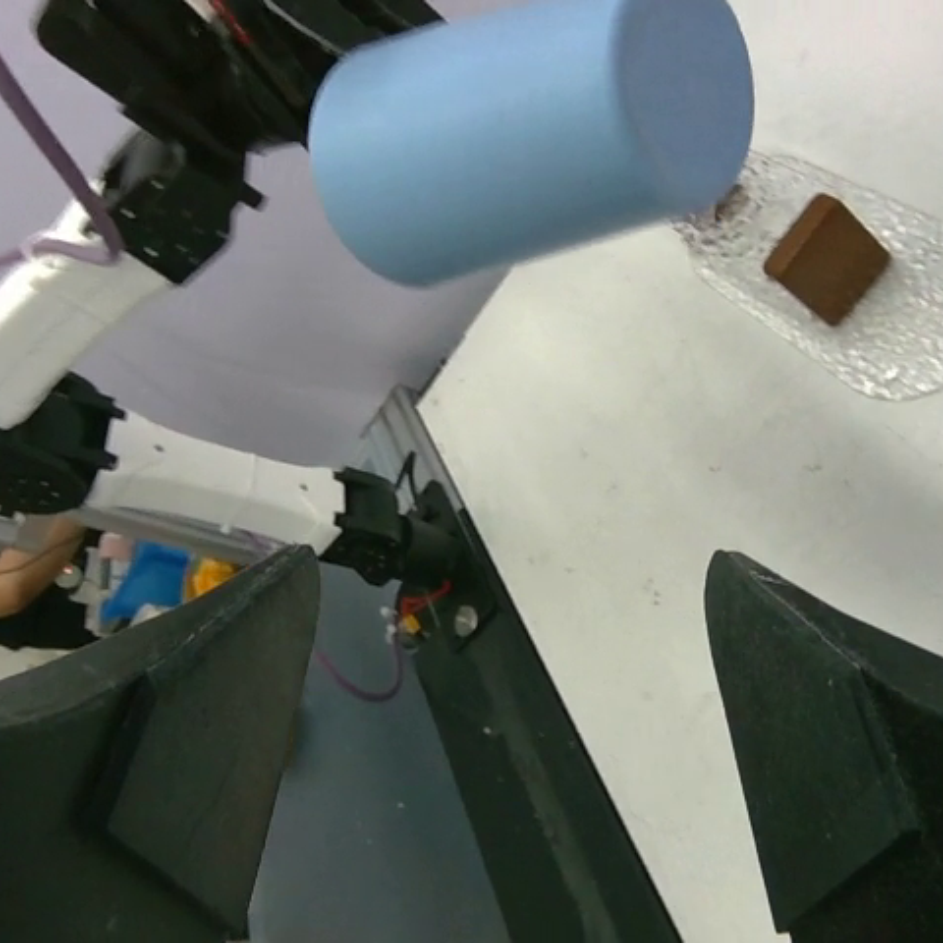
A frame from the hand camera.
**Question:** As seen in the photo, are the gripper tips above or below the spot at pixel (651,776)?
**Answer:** above

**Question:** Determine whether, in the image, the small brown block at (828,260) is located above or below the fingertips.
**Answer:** above

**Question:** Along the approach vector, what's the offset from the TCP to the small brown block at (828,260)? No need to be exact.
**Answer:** 13 in

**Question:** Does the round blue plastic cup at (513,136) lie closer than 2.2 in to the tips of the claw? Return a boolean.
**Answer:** false

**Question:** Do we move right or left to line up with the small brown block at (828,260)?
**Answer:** right

